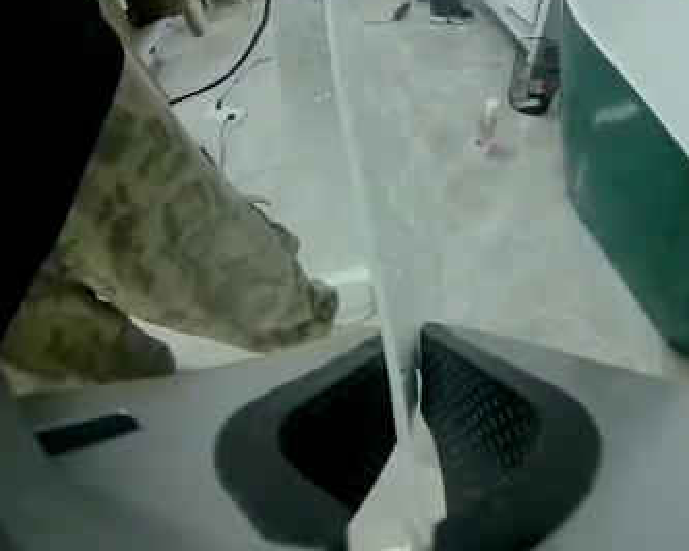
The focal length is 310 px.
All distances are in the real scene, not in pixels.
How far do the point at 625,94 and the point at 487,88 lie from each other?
32.57 inches

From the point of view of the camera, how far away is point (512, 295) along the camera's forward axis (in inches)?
35.28

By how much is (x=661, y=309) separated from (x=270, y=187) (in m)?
1.375

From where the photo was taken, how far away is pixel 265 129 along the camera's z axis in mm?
1255

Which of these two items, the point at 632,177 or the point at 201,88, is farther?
the point at 201,88

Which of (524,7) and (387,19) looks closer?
(524,7)

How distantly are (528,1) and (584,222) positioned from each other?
3.022 ft

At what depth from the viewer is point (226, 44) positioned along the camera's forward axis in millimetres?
1537

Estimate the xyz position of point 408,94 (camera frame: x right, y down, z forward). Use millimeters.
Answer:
(258, -773, 1177)

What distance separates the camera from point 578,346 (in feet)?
2.650

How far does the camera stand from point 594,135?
1.921 ft

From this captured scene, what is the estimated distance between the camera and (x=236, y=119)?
130.6 centimetres

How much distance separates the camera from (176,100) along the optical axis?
144.6cm

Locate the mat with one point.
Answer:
[367, 177]

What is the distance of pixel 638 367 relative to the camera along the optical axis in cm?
74.1

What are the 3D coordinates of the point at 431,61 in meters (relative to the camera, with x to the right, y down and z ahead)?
(0.386, -1.003, 1.208)

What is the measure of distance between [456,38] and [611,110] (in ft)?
3.729

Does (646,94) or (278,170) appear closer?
(646,94)
